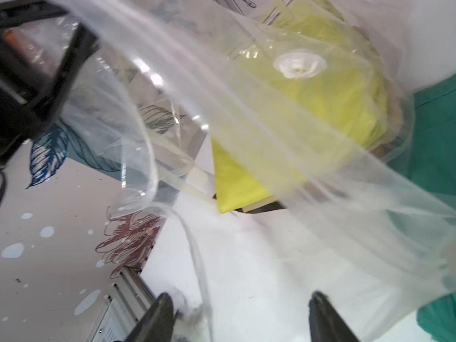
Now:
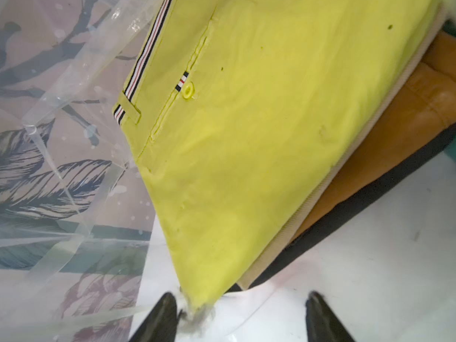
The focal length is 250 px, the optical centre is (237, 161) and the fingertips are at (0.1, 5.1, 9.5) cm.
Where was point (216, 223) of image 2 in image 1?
[244, 178]
